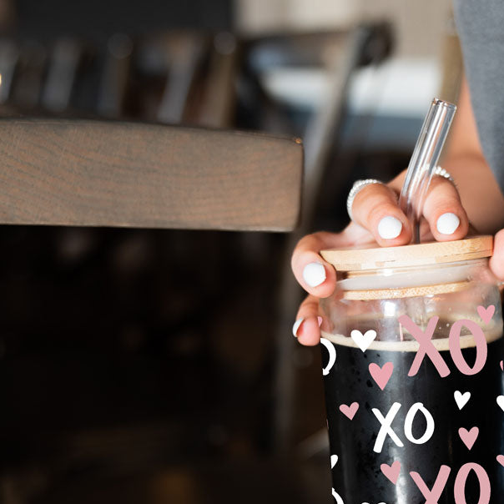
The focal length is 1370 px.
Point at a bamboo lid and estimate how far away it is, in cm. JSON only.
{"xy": [408, 254], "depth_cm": 52.2}
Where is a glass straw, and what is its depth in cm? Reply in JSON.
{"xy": [425, 162], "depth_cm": 56.0}
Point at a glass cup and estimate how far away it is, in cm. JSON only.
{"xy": [413, 420], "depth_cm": 55.0}
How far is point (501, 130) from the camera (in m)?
0.66
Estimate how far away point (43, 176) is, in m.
0.52
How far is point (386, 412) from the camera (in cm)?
55.2
